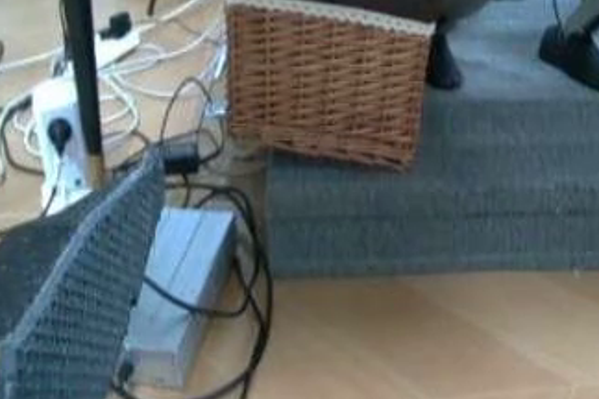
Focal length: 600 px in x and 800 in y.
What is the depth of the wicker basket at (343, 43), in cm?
86.5
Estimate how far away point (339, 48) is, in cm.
86.1
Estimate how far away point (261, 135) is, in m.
0.91
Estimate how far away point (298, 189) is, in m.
0.89
